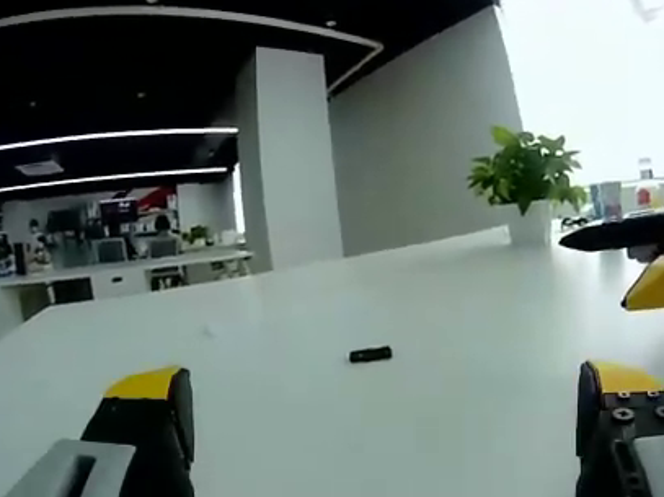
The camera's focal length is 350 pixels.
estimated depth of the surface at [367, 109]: 349.9 centimetres
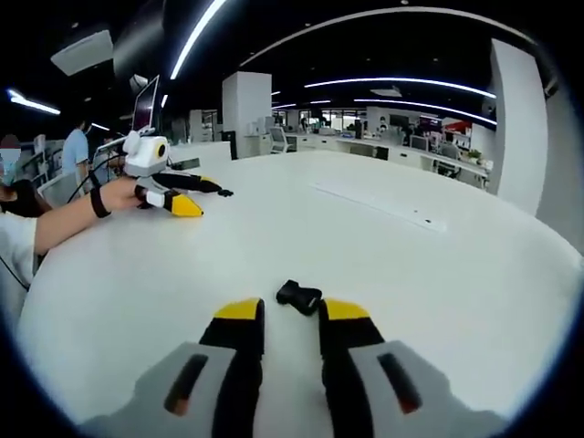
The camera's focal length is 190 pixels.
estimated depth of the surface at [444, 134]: 346.8 centimetres
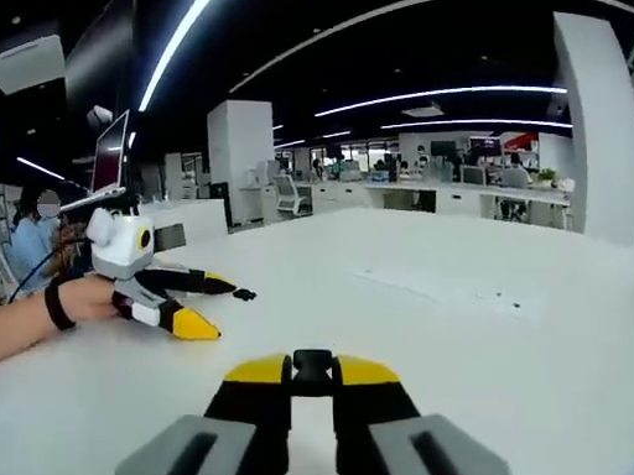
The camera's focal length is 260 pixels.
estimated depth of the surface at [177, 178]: 509.0 centimetres
